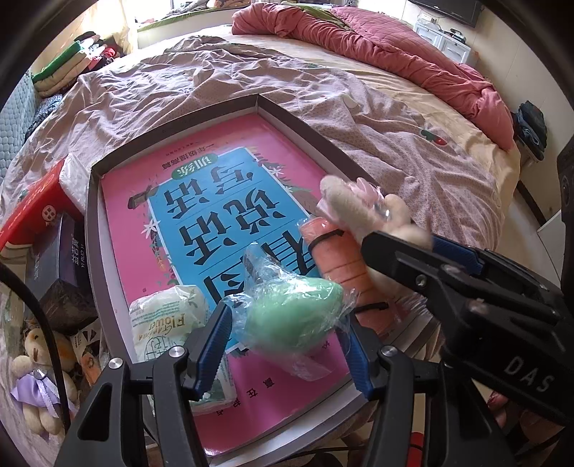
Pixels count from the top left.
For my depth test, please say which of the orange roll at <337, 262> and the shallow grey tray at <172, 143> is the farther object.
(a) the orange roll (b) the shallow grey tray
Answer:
(b)
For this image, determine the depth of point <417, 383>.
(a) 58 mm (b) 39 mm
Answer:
(a)
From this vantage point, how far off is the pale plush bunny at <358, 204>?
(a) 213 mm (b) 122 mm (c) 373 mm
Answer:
(b)
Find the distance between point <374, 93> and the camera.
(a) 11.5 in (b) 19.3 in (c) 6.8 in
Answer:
(a)
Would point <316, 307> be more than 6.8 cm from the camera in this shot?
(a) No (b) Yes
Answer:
(b)
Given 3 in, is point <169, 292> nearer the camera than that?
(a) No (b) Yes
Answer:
(a)
